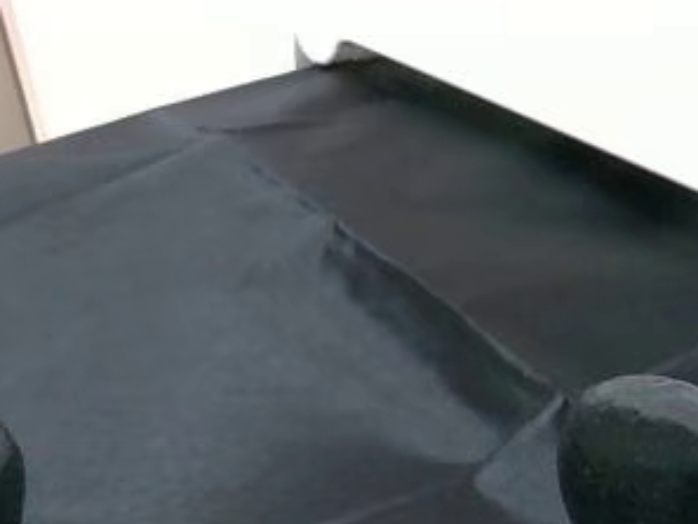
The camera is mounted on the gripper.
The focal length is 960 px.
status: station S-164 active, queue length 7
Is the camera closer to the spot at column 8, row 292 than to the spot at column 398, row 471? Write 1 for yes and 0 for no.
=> 0
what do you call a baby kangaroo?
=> a joey
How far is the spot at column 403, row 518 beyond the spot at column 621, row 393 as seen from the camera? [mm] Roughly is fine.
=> Roughly 131 millimetres.
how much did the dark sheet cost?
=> can't tell from the photo
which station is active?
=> the active station is S-164.
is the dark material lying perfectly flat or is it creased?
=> it's creased
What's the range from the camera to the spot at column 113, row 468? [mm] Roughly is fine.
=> Depth: 254 millimetres.
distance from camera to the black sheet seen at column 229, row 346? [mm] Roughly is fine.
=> About 305 millimetres from the camera.
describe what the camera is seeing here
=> a dark grey, creased sheet-like surface fills most of the view, with a raised fold running across it. two dark rounded tips poke in at the bottom corners, probably the gripper's fingers. the background is very bright and almost white, with a bit of beige at the top left.
